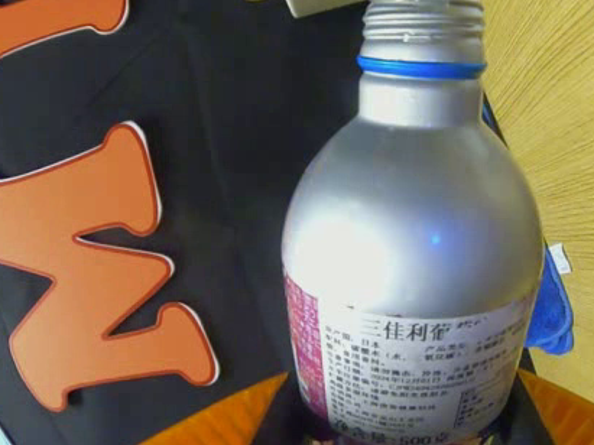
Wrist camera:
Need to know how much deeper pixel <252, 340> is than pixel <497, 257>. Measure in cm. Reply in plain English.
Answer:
Pixel <252, 340> is 44.5 centimetres farther back.
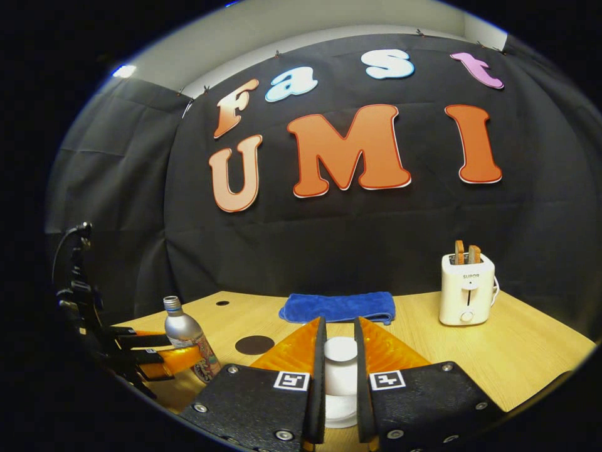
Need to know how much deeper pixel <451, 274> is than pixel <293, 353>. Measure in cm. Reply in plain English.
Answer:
Pixel <451, 274> is 22.1 centimetres farther back.
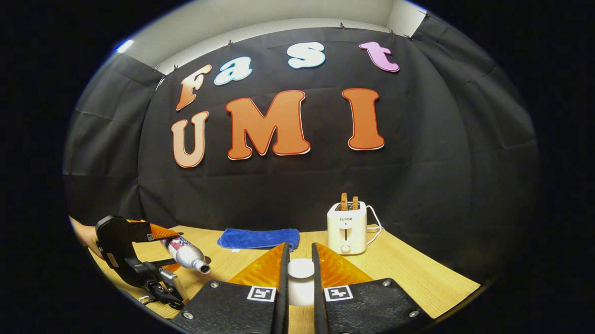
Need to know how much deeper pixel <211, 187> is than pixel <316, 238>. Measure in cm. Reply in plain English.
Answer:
Pixel <211, 187> is 9.1 centimetres farther back.
